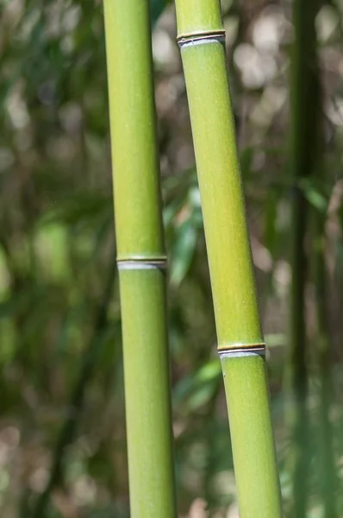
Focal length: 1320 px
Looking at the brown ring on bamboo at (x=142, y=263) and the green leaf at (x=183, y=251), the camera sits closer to the brown ring on bamboo.
